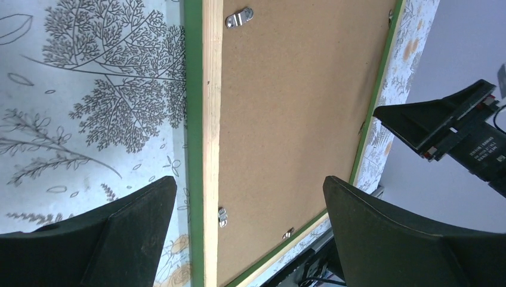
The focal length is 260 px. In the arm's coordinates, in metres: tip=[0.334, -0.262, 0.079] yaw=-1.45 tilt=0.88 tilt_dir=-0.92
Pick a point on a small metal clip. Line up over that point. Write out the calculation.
Small metal clip: pixel (222, 212)
Spot straight below the gripper: (192, 146)
Error right in the picture ≈ 0.024 m
Error up in the picture ≈ -0.077 m
Picture right, in the arm's axes = (cos(yaw), sin(yaw)) = (cos(-1.45), sin(-1.45)) = (0.121, -0.993)
Picture up, in the arm's axes = (-sin(yaw), cos(yaw)) = (0.993, 0.121)
Move = error right * picture right + error up * picture up = 0.024 * (0.121, -0.993) + (-0.077) * (0.993, 0.121) = (-0.074, -0.033) m
Target = tip + move = (0.334, -0.262) + (-0.074, -0.033) = (0.260, -0.295) m
Distance to move = sqrt((-0.074)^2 + (-0.033)^2) = 0.081 m
Lined up before the move (within 0.02 m)? 0.081 >= 0.02, so no
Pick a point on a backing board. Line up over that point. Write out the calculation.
Backing board: pixel (302, 53)
Spot straight below the gripper: (192, 146)
Error right in the picture ≈ 0.128 m
Error up in the picture ≈ 0.053 m
Picture right, in the arm's axes = (cos(yaw), sin(yaw)) = (cos(-1.45), sin(-1.45)) = (0.121, -0.993)
Picture up, in the arm's axes = (-sin(yaw), cos(yaw)) = (0.993, 0.121)
Move = error right * picture right + error up * picture up = 0.128 * (0.121, -0.993) + 0.053 * (0.993, 0.121) = (0.068, -0.121) m
Target = tip + move = (0.334, -0.262) + (0.068, -0.121) = (0.402, -0.383) m
Distance to move = sqrt(0.068^2 + (-0.121)^2) = 0.139 m
Lined up before the move (within 0.02 m)? 0.139 >= 0.02, so no
